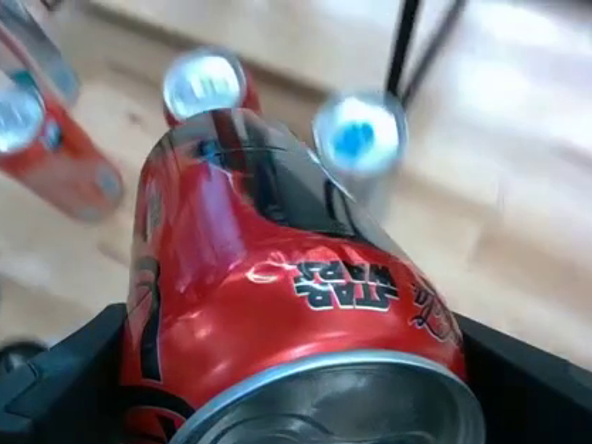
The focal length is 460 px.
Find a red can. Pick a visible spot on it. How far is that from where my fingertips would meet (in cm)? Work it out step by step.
Where the fingertips would meet: at (296, 330), depth ≈ 10.9 cm
Red can: at (305, 410), depth ≈ 6.6 cm
Forward = object depth − fingertip depth = 6.6 − 10.9 = -4.3 cm
Right of the fingertips ≈ -0.3 cm
Down from the fingertips ≈ 0.4 cm
Straight-line distance = √(forward² + right² + down²) = √((-4.3)² + (-0.3)² + 0.4²) = 4.3 cm
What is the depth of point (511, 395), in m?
0.075
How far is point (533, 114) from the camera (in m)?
0.379
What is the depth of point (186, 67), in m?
0.307
